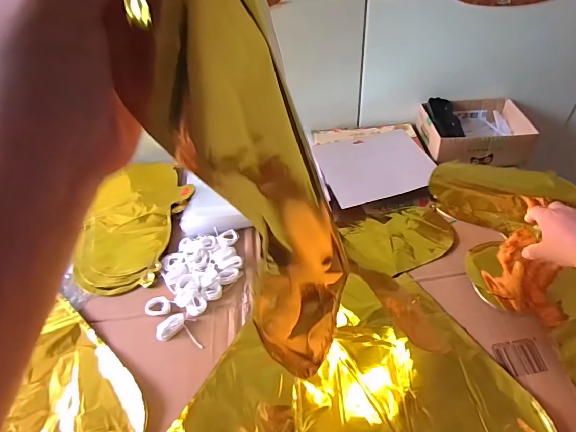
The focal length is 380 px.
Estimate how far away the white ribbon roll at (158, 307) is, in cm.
48.9
